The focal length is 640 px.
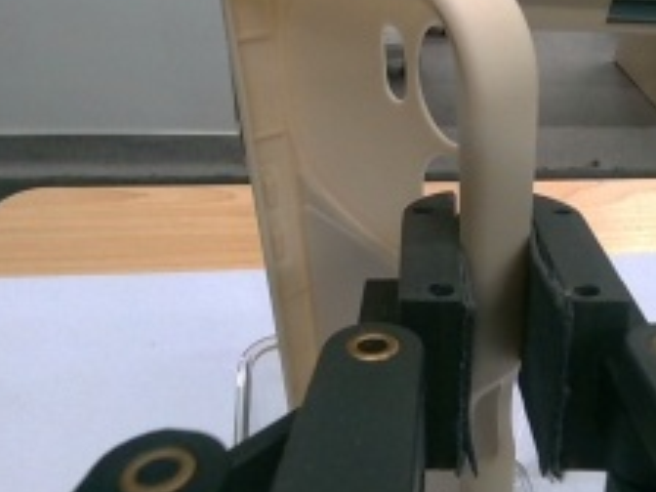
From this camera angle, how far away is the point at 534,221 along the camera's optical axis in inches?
3.97

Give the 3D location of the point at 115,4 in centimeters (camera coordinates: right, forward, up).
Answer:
(-39.8, 125.4, 46.1)

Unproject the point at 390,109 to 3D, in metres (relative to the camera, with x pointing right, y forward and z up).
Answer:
(0.016, 0.156, 0.034)

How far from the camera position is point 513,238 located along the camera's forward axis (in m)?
0.09

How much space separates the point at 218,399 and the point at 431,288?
0.20 m

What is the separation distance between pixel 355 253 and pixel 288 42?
2.41 inches

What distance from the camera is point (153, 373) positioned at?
27.3 centimetres

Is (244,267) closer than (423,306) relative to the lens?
No

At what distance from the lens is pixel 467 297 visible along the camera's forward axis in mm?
83

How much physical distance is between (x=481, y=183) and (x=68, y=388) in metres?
0.23

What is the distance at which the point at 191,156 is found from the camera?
1.47 m

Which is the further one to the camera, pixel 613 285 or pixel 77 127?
pixel 77 127

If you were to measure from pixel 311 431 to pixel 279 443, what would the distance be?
12mm

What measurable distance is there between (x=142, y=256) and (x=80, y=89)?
44.82 inches

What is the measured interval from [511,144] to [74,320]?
25.1cm

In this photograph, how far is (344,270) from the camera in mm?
186

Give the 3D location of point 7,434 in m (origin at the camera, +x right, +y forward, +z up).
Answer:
(-0.114, 0.252, -0.068)

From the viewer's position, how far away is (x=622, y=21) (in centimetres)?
132.8

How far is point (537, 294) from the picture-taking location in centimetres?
8.7

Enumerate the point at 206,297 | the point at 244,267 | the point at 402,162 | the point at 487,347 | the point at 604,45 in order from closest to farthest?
the point at 487,347 → the point at 402,162 → the point at 206,297 → the point at 244,267 → the point at 604,45

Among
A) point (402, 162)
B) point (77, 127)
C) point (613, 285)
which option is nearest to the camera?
point (613, 285)

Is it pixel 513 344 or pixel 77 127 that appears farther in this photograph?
pixel 77 127

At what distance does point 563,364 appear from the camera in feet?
0.25
